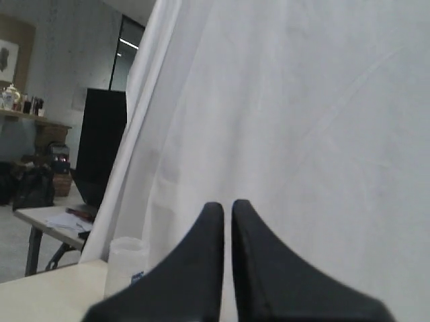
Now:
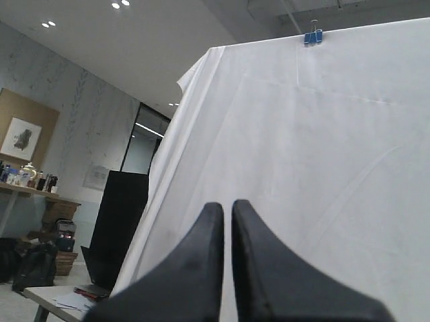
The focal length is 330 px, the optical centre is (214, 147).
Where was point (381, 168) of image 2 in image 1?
[380, 74]
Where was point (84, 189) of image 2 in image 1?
[73, 112]
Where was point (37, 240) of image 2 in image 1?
[32, 163]
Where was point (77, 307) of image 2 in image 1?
[70, 226]
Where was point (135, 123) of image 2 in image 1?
[119, 39]
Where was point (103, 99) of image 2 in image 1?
[82, 12]
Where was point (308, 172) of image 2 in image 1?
[299, 82]
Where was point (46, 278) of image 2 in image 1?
[45, 199]
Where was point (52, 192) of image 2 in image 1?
[40, 115]
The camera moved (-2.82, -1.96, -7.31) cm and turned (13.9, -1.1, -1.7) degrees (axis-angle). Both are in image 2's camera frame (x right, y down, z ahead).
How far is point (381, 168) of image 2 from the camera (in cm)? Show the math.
In image 1: (380, 74)
Lens distortion: small
Corrected for the turn = (380, 74) rotated by (-13.9, 1.1, 1.7) degrees = (385, 160)
Parallax in y = 160 − 168 = -8 px, too small to triangulate
Depth by eye ≈ 79.2 cm
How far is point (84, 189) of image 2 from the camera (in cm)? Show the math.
In image 1: (73, 112)
Lens distortion: small
Corrected for the turn = (73, 112) rotated by (-13.9, 1.1, 1.7) degrees = (80, 188)
Parallax in x = 80 − 84 = -4 px, too small to triangulate
Depth by eye ≈ 543.0 cm
